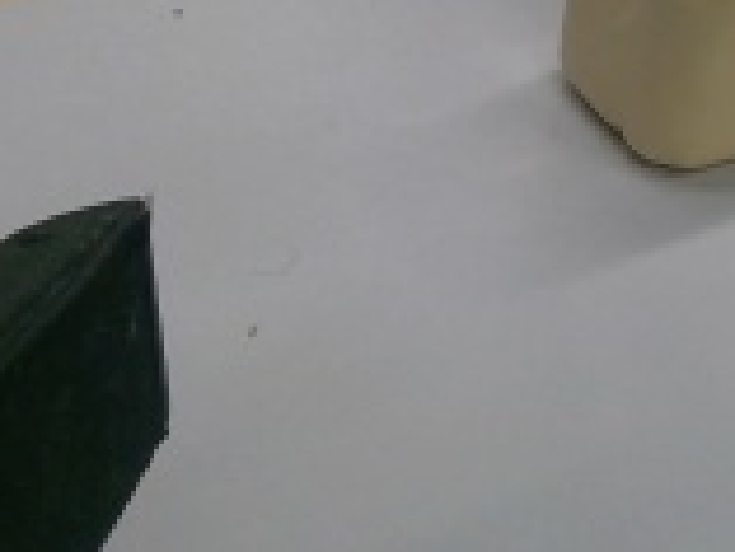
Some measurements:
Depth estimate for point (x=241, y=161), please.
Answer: 0.342 m.
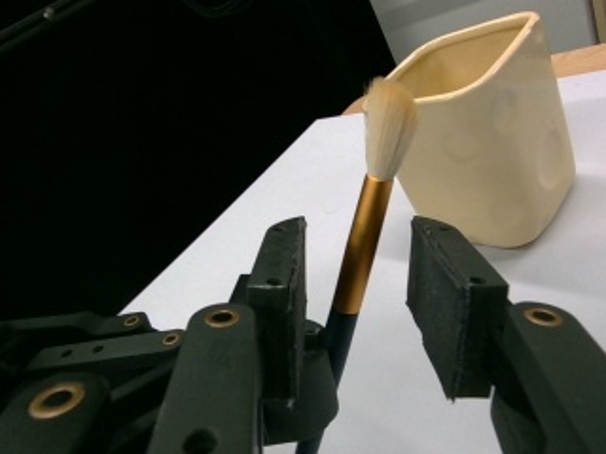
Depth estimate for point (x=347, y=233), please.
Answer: 0.350 m.
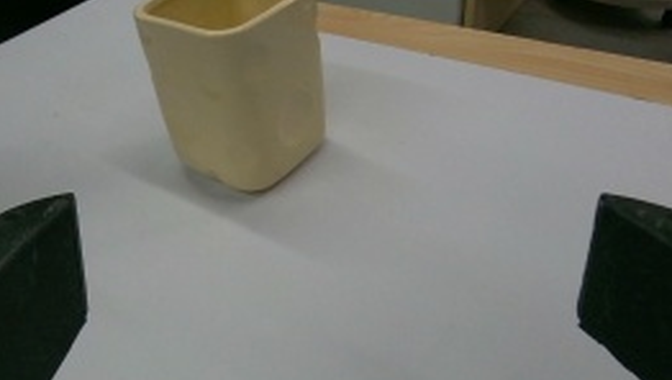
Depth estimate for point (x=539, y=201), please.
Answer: 0.320 m.
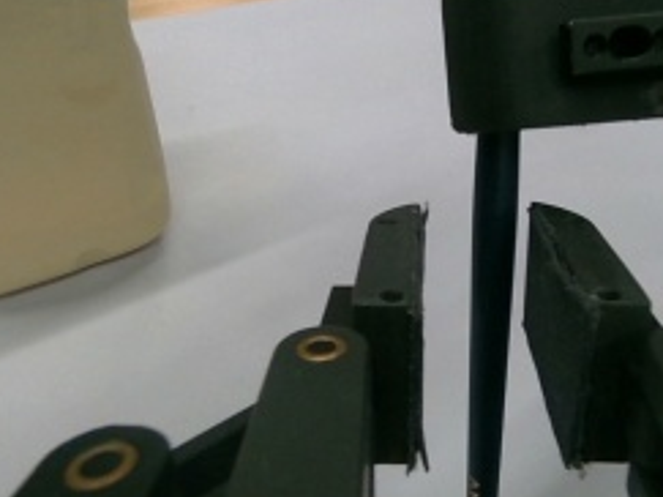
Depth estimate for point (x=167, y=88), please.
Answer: 0.338 m.
